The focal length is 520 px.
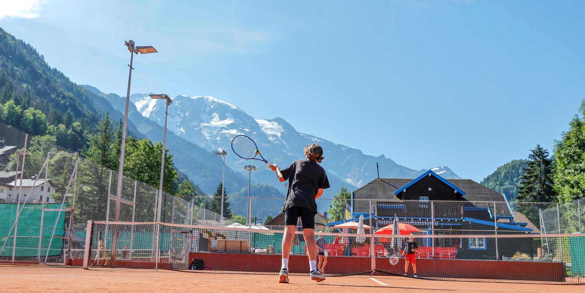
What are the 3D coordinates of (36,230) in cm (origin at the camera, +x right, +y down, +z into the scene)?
(-808, 264, 1641)

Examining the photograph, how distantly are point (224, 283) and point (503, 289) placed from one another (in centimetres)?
462

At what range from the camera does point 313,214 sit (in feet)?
22.1

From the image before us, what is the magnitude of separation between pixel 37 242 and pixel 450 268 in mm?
13809

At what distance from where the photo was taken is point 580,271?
60.5 feet

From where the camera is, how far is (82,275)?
860 centimetres

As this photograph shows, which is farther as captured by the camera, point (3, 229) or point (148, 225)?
point (148, 225)

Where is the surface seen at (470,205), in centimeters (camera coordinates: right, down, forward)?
(847, 281, 2467)

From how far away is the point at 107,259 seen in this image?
54.2 ft

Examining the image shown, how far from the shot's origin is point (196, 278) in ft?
28.6

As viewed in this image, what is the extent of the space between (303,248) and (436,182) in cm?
1977

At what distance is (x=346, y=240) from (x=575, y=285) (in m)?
9.97

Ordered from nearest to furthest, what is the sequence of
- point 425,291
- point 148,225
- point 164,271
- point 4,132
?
point 425,291
point 164,271
point 4,132
point 148,225

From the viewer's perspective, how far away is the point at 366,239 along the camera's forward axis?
21.8m

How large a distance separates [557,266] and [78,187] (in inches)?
720

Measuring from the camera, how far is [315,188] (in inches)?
274

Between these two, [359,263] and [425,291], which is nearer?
[425,291]

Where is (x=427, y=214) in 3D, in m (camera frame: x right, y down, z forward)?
(6.19, 3.11, 23.86)

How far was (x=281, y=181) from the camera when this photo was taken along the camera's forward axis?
7172 millimetres

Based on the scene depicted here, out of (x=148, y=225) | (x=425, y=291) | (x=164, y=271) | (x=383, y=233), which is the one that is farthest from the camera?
(x=148, y=225)

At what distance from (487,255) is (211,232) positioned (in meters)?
11.2

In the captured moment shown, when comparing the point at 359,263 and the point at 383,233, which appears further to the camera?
the point at 383,233

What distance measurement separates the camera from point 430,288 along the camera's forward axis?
8.85 metres
